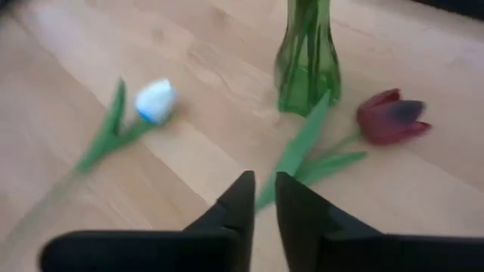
- depth of the dark red bud at pixel [392, 117]
[A] 8.6 centimeters [B] 18.6 centimeters
- B
- What lateral offset do the fingertips have to make up to be aligned with the dark red bud at pixel [392, 117]?
[A] 10.4 centimeters left [B] 10.4 centimeters right
- B
